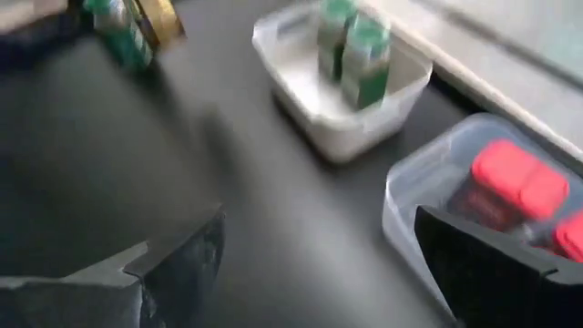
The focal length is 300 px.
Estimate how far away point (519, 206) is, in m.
0.23
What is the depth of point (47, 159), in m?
0.40
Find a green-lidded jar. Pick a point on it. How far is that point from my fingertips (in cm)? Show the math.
Where the fingertips would meet: pixel (326, 215), depth: about 10.9 cm
Green-lidded jar: pixel (367, 49), depth: about 30.7 cm
Ahead = object depth - fingertip depth = 30.7 - 10.9 = 19.8 cm
Right of the fingertips: about 6.3 cm
Down from the fingertips: about -13.9 cm
Distance = sqrt(ahead^2 + right^2 + down^2) = sqrt(19.8^2 + 6.3^2 + (-13.9)^2) = 25.0 cm
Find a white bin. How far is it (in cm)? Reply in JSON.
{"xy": [344, 130], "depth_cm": 30.4}
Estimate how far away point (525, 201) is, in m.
0.23
